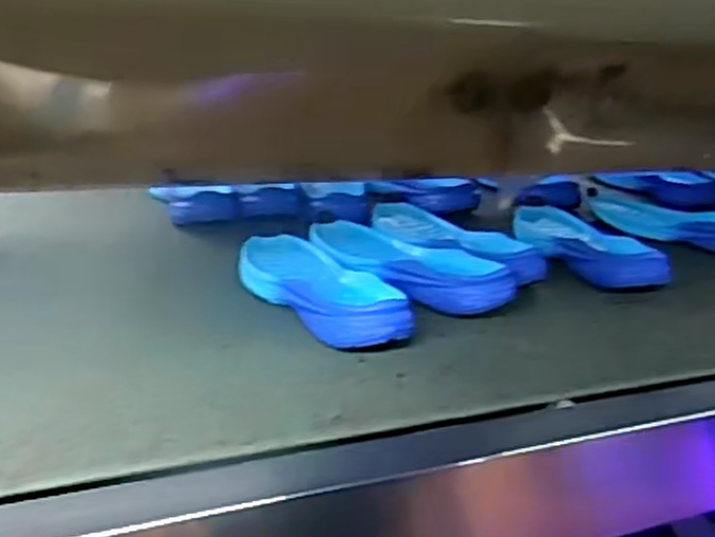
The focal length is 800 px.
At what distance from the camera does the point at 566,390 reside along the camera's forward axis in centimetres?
63.5

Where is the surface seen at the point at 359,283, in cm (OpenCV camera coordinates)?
(0.2, 1.4, 73.3)

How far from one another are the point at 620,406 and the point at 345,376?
8.31 inches

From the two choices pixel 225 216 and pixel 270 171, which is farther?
pixel 225 216

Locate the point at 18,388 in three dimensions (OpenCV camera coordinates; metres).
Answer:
(-0.245, 0.087, 0.573)

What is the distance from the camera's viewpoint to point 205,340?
66.0cm

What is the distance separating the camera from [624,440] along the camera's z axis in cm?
102.1

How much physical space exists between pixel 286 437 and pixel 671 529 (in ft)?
2.686

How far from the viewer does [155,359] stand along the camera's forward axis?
61.9 cm

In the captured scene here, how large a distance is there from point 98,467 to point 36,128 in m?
0.295

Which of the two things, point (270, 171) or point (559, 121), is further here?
point (559, 121)

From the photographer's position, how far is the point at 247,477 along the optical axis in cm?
51.2

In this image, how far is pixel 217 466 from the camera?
1.674ft

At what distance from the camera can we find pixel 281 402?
22.63 inches

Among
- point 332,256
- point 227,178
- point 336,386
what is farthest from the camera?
point 332,256

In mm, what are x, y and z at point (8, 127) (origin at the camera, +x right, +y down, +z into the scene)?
(-105, -42, 238)

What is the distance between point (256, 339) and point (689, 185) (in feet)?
2.766

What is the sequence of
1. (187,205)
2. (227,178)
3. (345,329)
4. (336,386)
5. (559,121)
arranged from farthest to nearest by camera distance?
(187,205) > (345,329) > (336,386) > (559,121) > (227,178)

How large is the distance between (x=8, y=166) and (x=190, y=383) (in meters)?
0.360

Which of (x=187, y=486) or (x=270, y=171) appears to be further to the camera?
(x=187, y=486)

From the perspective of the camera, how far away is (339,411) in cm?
56.9

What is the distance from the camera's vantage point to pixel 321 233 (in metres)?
0.885

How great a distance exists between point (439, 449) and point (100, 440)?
22.5cm
